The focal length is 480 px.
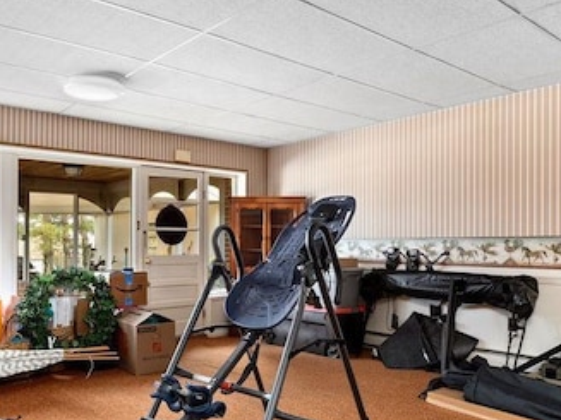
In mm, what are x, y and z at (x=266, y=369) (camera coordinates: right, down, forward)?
(-148, 1500, 4445)

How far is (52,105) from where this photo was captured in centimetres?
441

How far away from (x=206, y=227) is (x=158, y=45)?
320 cm

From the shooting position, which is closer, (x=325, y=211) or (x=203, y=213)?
(x=325, y=211)

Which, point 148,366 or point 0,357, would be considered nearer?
point 0,357

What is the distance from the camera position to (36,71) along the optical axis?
352cm

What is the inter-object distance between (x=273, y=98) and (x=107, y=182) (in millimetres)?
3145

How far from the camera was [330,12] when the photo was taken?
9.76ft

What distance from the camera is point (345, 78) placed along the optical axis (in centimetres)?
409

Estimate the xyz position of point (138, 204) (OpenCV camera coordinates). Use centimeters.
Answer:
(-167, -6, 543)

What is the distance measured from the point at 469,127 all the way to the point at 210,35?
2933 millimetres

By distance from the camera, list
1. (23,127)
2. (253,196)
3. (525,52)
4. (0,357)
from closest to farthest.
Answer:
(0,357) → (525,52) → (23,127) → (253,196)

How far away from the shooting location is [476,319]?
4849 mm

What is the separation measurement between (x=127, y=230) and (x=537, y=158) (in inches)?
163

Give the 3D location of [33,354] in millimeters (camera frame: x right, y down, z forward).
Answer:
(-1363, 792, 2403)

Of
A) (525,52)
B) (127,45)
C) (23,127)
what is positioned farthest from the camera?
(23,127)

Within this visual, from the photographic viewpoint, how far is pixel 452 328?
4129 mm

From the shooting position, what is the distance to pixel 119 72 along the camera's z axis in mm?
3707

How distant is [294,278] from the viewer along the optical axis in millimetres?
2537

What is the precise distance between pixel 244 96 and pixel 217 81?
0.48 meters

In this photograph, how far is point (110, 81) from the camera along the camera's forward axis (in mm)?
3635

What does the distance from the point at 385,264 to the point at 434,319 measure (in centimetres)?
80

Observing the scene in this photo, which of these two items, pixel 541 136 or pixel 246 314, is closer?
pixel 246 314
